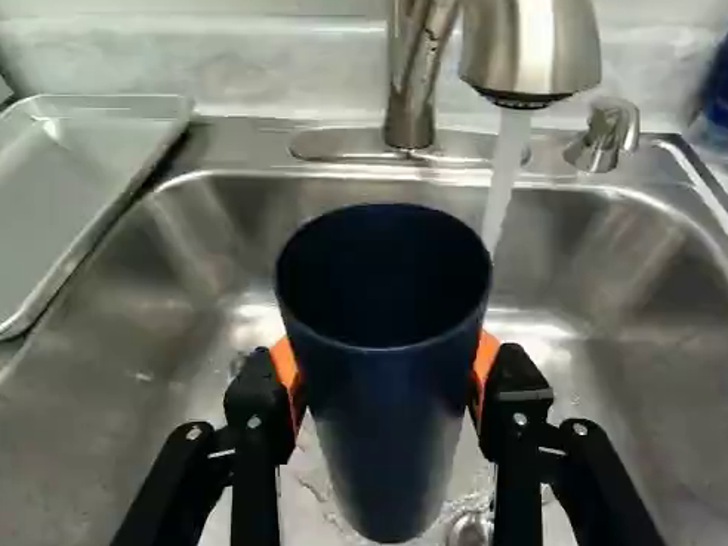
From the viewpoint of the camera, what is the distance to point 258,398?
0.126 metres

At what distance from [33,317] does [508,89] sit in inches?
13.17

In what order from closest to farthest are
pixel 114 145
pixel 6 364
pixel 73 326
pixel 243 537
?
pixel 243 537 → pixel 6 364 → pixel 73 326 → pixel 114 145

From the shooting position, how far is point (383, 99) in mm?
420

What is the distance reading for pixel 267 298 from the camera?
493 mm

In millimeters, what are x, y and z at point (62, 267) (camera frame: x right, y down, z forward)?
(-228, -5, 278)

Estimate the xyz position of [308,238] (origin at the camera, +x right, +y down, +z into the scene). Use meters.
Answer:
(-0.023, -0.014, 0.148)

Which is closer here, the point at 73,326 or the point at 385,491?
the point at 385,491

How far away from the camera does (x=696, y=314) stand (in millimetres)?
286

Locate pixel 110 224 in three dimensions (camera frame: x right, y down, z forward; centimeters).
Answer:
(-22.3, -4.3, 32.2)

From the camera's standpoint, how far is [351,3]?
374mm

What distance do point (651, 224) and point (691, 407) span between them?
167mm

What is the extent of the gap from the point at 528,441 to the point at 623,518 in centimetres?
3.0

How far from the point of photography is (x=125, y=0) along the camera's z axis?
399mm

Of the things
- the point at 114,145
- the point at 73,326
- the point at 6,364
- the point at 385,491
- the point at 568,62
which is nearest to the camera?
the point at 568,62

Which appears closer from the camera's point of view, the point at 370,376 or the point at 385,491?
the point at 370,376

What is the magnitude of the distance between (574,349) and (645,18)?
37.7 cm

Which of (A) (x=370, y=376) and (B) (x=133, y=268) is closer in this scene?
(A) (x=370, y=376)

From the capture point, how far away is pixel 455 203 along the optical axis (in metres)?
0.371

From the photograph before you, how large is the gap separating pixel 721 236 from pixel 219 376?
542mm

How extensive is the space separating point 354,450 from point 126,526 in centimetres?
7.0

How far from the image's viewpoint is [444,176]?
358 mm

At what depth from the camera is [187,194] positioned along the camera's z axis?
0.387 m
